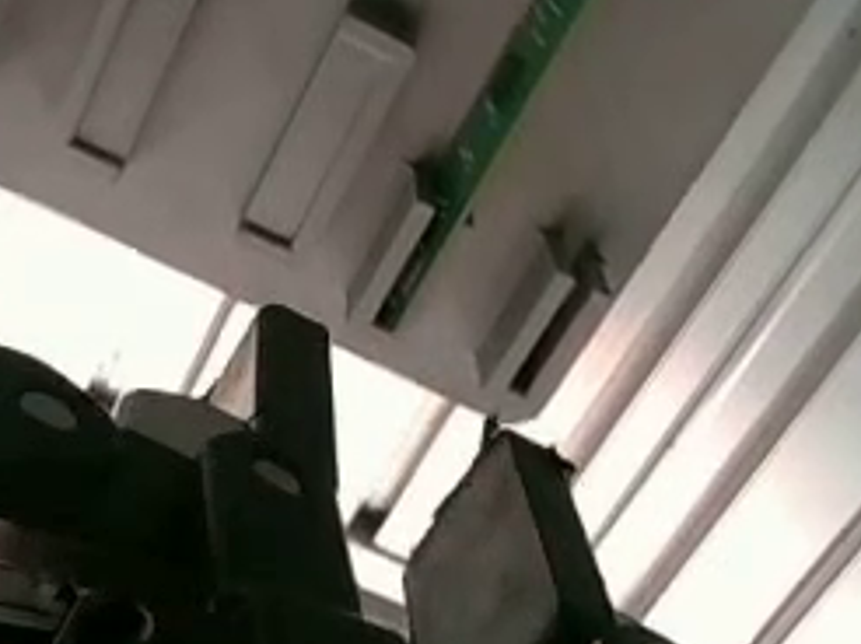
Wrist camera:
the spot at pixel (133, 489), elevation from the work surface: 22 centimeters.
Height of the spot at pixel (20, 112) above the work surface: 0 centimeters.
